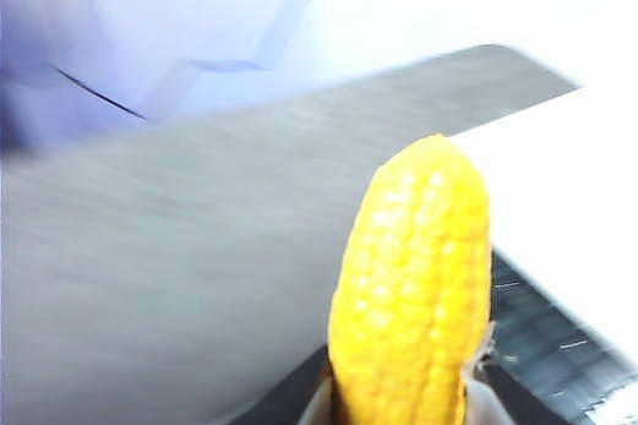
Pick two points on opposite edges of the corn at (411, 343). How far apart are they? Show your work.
True size ~ 3.2 cm
Opposite edges: (328, 337), (477, 349)
Size in pixels = sqrt((477 - 328)**2 + (349 - 337)**2) = 149 px
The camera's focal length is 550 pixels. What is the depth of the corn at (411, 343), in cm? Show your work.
Depth = focal length * true size / size in pixels = 550 * 3.2 / 149 = 11.8 cm
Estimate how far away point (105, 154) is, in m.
0.642
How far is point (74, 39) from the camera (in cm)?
98.2
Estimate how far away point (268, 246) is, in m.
0.544
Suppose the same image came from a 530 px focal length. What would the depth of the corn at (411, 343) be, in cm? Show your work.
Depth = focal length * true size / size in pixels = 530 * 3.2 / 149 = 11.4 cm
